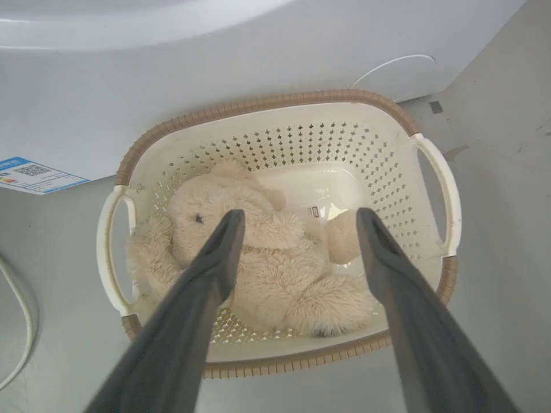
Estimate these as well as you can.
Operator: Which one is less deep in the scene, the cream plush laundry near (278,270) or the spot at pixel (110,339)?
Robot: The cream plush laundry near (278,270).
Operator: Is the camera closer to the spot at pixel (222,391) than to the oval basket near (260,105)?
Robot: Nope.
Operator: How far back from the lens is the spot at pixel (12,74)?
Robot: 199 mm.
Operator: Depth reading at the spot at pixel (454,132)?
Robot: 406 mm.
